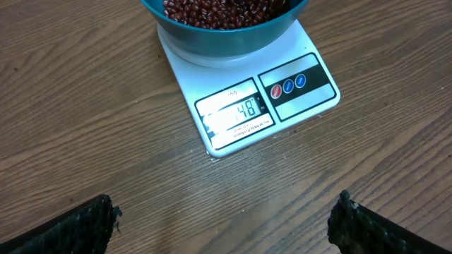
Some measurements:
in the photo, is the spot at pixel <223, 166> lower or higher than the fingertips higher
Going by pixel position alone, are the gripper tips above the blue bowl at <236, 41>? no
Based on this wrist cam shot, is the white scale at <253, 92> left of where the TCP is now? no
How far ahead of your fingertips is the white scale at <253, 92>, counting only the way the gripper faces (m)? 0.160 metres
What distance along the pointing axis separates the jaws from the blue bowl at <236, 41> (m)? 0.120 metres
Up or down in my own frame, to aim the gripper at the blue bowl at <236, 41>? up
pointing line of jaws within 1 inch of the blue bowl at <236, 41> no
